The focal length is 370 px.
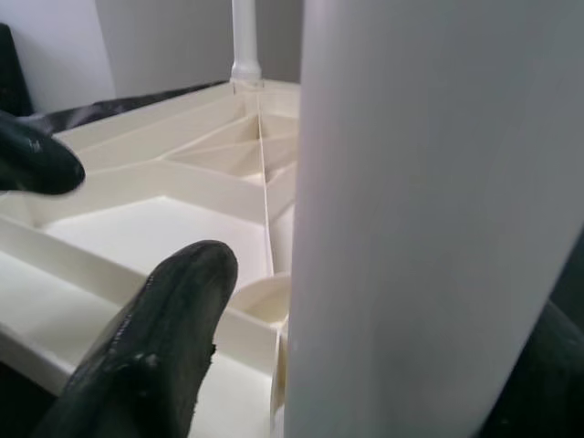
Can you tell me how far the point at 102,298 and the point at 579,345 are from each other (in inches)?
7.73

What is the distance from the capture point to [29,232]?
20.3cm

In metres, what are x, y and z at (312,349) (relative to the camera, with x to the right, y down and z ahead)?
(0.003, 0.023, 0.063)

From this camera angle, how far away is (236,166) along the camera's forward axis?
1.143 feet

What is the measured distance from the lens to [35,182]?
121mm

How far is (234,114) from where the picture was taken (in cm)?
47.1

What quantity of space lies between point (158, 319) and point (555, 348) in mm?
65

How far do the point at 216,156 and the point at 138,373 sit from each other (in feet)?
1.009

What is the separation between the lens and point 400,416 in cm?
6.0

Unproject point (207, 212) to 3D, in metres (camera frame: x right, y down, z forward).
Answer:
(-0.066, -0.003, 0.284)

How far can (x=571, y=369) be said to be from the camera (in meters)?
0.056

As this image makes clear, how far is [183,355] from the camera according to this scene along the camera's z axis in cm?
6.2

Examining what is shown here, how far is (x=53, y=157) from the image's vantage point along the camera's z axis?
12.0cm

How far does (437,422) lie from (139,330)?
0.167 feet

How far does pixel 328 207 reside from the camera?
5.5cm

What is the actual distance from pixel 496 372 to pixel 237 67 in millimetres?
553

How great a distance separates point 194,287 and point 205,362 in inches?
0.59

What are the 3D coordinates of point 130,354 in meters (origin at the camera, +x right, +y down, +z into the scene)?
(-0.025, 0.022, 0.057)
